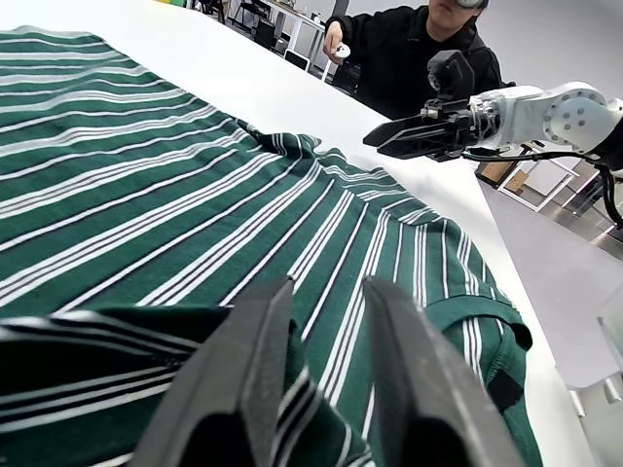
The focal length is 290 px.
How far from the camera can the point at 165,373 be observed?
110 mm

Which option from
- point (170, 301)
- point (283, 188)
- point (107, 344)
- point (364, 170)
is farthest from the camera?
point (364, 170)

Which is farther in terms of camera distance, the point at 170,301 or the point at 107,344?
the point at 170,301

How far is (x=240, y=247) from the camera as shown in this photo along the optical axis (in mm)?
184

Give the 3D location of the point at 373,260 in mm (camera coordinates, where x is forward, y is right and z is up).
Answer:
(233, 44, -4)

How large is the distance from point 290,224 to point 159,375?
138 mm

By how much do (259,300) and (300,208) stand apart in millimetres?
176

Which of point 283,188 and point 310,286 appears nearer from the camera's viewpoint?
point 310,286

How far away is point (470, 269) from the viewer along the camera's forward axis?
0.275m

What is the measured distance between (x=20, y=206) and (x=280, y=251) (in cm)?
13.3

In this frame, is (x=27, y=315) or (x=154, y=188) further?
(x=154, y=188)

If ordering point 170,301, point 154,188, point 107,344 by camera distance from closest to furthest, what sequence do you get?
point 107,344
point 170,301
point 154,188

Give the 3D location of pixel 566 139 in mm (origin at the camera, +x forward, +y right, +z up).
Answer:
(341, 288, 134)

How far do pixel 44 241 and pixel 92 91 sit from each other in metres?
0.197

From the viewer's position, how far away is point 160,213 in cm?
17.7

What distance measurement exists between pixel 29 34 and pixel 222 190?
0.957 ft

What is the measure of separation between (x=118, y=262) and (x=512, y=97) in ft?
1.402

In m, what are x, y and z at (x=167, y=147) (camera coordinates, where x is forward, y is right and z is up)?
(0.238, -0.120, 0.087)

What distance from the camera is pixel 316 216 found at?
24.7 centimetres

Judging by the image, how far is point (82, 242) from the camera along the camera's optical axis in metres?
0.142

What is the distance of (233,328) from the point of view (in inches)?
2.72

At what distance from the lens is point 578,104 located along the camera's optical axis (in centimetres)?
32.3

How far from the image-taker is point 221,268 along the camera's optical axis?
0.166m
